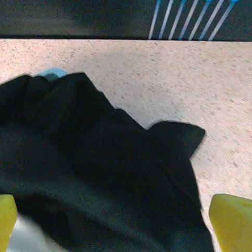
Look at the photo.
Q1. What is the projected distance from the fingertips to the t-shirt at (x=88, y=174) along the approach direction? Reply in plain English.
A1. Something like 3 centimeters.

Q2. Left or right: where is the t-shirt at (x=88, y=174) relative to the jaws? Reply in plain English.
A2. Hmm, left.

